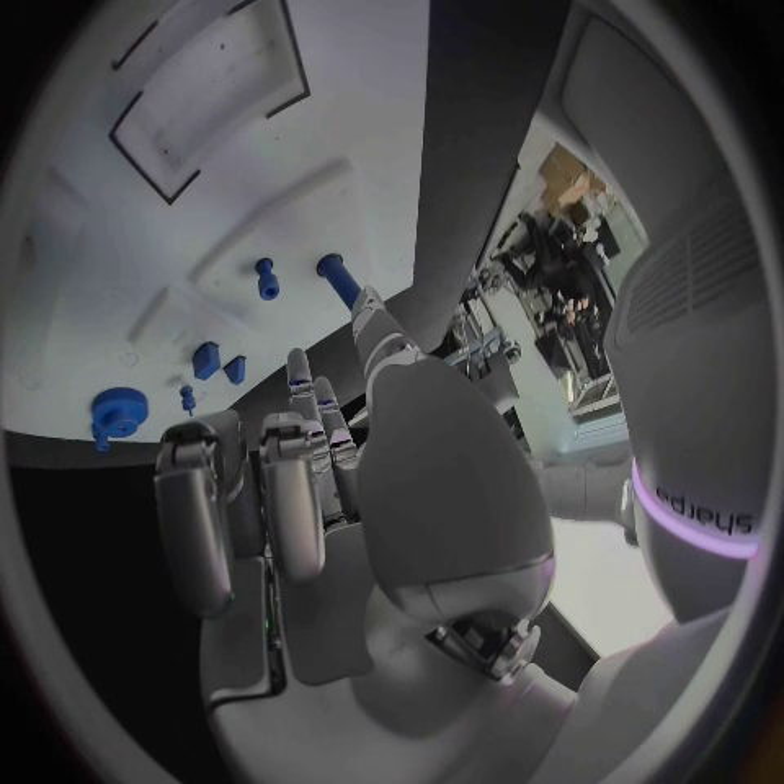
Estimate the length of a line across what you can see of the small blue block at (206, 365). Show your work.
Physical size ~ 2.2 cm
Opposite edges: (206, 343), (206, 378)
Size in pixels = 378 - 343 = 35 px
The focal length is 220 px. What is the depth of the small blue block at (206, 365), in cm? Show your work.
Depth = focal length * physical size / size in pixels = 220 * 2.2 / 35 = 13.8 cm
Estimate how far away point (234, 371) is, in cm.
17.3
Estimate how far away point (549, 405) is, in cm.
251.4
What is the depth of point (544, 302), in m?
2.21
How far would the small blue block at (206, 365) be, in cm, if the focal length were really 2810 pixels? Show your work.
Depth = focal length * physical size / size in pixels = 2810 * 2.2 / 35 = 176.6 cm
